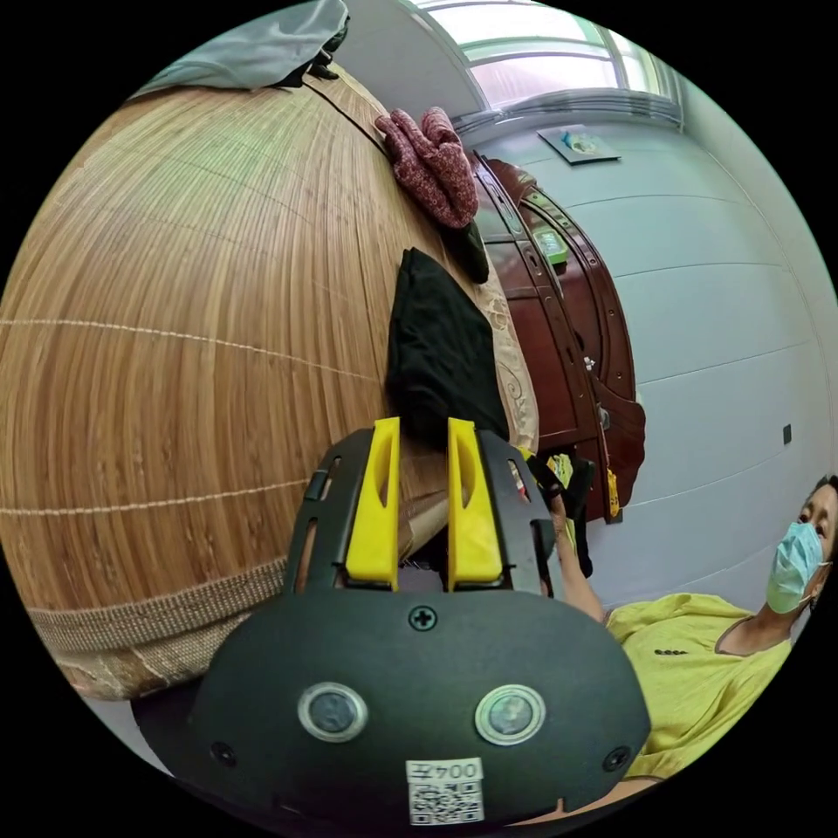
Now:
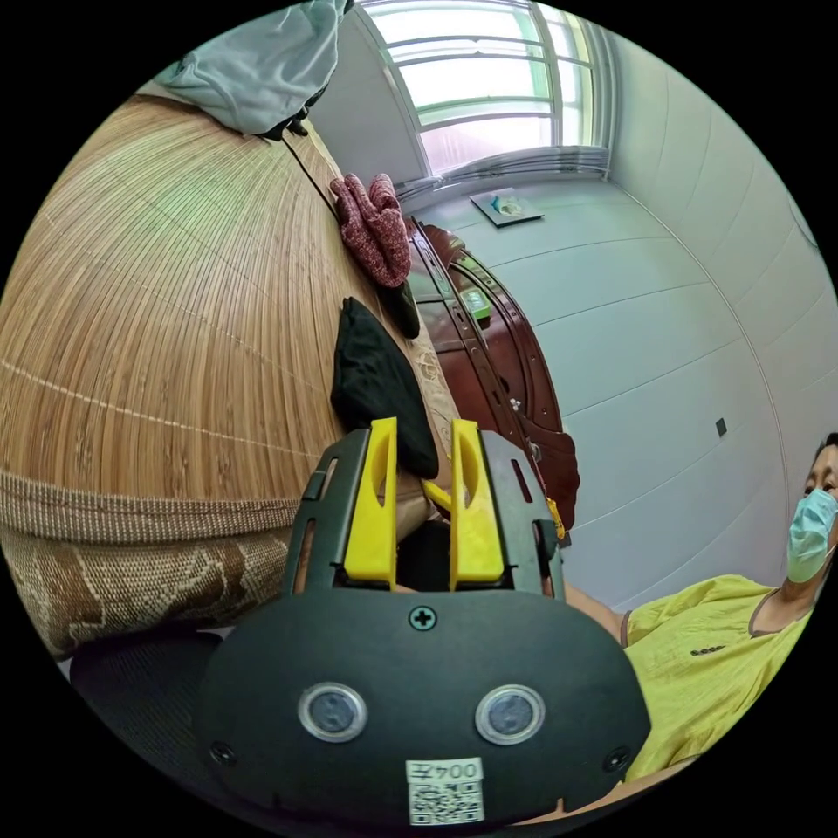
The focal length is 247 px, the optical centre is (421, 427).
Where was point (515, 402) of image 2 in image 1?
[589, 362]
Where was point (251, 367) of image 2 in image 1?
[278, 377]
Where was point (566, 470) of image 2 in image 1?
[633, 443]
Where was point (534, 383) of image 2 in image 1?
[611, 341]
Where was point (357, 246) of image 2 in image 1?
[414, 185]
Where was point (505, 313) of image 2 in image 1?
[583, 259]
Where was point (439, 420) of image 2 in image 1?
[506, 375]
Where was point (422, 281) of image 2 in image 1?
[491, 219]
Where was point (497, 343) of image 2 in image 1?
[574, 292]
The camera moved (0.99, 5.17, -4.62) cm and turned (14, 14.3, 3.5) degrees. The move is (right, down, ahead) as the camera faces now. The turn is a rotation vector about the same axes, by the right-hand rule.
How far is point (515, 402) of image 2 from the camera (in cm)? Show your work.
Match in image 1: (589, 362)
Lens distortion: too large to triangulate
Depth ~ 134.9 cm
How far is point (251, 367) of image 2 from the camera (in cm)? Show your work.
Match in image 1: (278, 377)
Lens distortion: too large to triangulate
Depth ~ 15.7 cm
